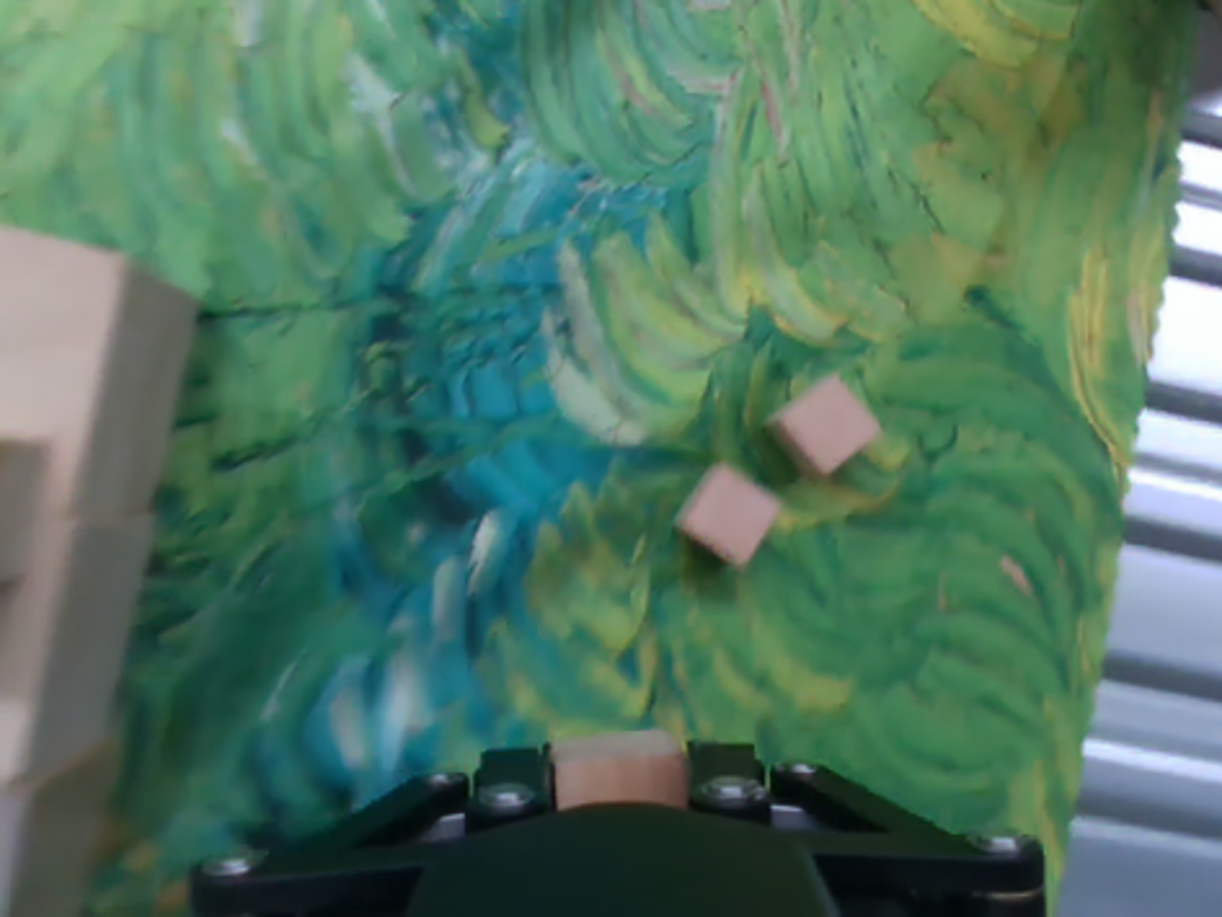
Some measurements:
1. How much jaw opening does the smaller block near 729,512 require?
2.1 cm.
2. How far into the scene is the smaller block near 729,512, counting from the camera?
30.6 cm.
